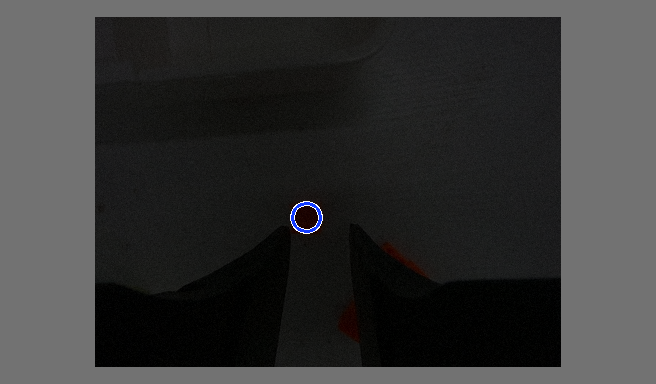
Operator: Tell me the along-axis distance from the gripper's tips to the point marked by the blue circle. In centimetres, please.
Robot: 1.0 cm
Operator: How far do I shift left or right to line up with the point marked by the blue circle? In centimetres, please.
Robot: 0.7 cm to the left
